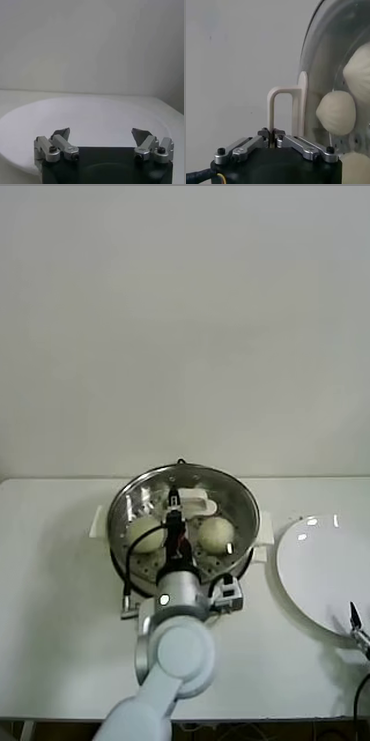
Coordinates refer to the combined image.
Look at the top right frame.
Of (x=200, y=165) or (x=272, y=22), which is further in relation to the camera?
(x=200, y=165)

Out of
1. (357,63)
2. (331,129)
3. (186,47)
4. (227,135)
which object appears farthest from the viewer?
(227,135)

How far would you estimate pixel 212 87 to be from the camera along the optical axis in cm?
50.3

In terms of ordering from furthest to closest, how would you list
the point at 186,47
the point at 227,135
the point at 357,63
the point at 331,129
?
the point at 227,135, the point at 186,47, the point at 331,129, the point at 357,63

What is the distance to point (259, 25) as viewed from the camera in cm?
48.7

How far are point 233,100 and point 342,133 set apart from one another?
0.346 m

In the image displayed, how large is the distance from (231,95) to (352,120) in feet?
1.185

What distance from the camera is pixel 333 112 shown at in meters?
0.277

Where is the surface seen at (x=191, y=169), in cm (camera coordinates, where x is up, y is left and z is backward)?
(-27.0, 30.0, -53.7)

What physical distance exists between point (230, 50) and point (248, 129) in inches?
10.21

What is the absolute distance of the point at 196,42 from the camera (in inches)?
18.84

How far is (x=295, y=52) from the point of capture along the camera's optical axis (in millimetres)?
509

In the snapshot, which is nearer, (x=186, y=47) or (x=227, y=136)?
(x=186, y=47)

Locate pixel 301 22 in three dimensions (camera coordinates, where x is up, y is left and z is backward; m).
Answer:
(0.206, -0.069, -0.496)

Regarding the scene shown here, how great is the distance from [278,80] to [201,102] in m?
0.257

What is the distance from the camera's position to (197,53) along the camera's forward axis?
19.05 inches

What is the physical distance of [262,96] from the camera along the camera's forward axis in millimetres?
524

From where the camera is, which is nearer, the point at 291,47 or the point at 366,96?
the point at 366,96

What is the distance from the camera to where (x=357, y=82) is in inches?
8.45

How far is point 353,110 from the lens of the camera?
0.268 metres

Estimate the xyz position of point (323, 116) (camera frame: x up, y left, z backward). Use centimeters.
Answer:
(-4.3, -7.7, -29.0)

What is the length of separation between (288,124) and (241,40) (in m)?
0.305

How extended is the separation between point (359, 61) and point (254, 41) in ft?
1.111
